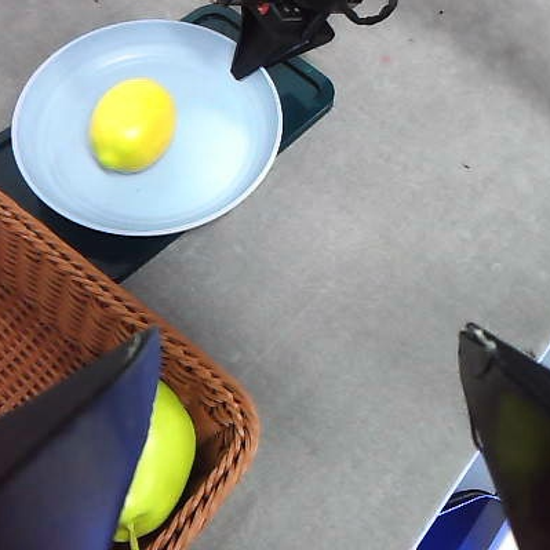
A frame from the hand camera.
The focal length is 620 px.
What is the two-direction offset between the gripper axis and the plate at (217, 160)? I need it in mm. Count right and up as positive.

-77, -59

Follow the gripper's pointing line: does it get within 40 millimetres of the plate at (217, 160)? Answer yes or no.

No.

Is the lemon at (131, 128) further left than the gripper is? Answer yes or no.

Yes.

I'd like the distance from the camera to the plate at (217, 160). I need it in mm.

499

